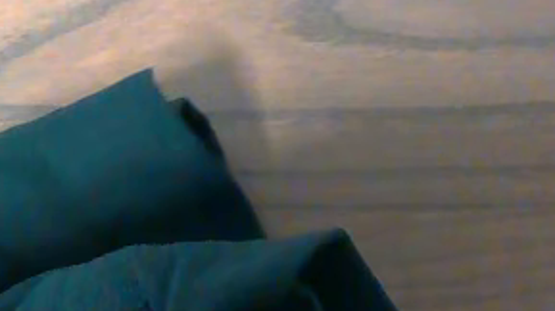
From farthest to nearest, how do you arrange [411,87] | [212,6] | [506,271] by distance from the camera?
[212,6] → [411,87] → [506,271]

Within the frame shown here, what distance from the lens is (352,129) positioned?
187 mm

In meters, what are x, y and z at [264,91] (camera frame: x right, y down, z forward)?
(-0.005, -0.020, 0.196)

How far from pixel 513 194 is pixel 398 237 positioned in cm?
3.1

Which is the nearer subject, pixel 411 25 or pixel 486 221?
pixel 486 221

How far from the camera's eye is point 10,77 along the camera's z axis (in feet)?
0.711

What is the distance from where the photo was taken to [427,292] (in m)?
0.168

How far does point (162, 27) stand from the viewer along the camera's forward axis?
0.212 metres

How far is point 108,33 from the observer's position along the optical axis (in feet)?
0.707

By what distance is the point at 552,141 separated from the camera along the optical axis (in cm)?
17.6

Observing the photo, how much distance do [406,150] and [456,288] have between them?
39 millimetres

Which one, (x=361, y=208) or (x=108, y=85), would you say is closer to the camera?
(x=361, y=208)

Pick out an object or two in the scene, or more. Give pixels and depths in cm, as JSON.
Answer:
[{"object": "table", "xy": [434, 37], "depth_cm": 19.2}]

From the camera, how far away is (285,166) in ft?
0.612

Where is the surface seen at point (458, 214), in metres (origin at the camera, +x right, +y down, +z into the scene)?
(0.046, 0.015, 0.174)

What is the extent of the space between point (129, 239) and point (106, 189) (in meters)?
0.018

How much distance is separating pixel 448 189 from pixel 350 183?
0.084 ft

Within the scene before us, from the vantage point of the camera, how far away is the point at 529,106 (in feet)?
0.591
